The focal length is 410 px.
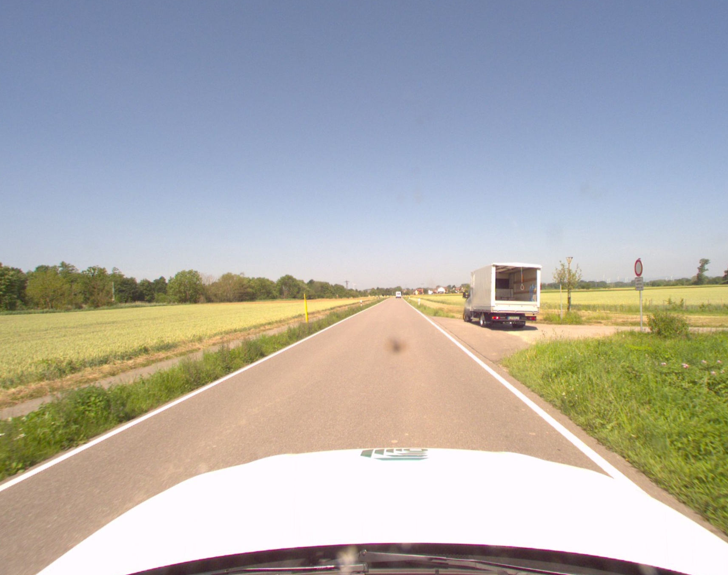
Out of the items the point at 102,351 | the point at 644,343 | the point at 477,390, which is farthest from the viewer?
the point at 102,351

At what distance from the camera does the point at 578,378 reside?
5633mm

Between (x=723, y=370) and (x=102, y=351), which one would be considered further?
(x=102, y=351)

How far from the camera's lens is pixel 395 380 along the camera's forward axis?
284 inches

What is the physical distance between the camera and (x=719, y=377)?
5.89 meters

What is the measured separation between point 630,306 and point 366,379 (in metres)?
36.2

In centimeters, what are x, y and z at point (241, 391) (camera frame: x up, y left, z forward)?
(-173, 204, 708)

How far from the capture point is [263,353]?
11.7 metres

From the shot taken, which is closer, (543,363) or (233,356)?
(543,363)

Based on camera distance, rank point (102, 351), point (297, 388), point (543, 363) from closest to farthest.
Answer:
point (297, 388), point (543, 363), point (102, 351)

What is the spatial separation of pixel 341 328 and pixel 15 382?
11.7 m

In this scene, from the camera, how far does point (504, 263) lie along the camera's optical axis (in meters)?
17.3

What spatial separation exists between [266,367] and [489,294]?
11.5 meters

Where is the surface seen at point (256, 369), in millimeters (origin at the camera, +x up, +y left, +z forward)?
(-1800, 2371, 9358)

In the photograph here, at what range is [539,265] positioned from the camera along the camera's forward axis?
681 inches

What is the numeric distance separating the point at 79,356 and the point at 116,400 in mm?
9347

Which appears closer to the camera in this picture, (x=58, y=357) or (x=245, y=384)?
(x=245, y=384)

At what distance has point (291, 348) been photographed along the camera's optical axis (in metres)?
13.1

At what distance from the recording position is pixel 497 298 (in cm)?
2008

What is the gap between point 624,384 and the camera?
17.0 ft

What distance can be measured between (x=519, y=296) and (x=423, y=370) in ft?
45.6

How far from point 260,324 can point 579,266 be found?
897 inches

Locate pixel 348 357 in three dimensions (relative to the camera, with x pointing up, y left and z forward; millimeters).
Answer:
(-1691, 357, 10176)
